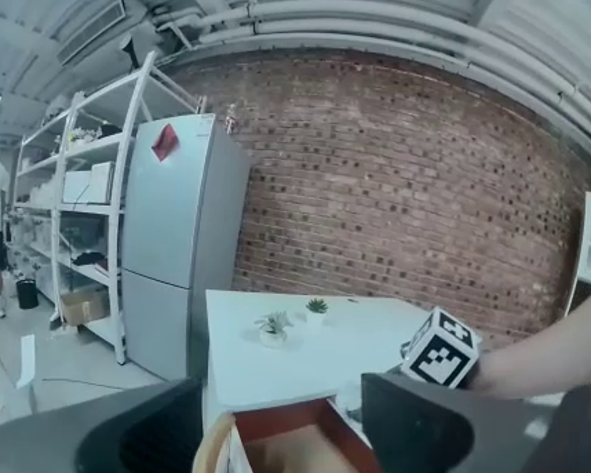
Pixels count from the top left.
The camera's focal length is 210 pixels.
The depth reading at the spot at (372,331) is 69 cm.
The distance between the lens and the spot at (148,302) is 93 cm.
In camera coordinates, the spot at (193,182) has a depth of 88 cm.
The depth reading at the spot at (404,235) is 130 cm.
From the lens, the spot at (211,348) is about 41 cm away.
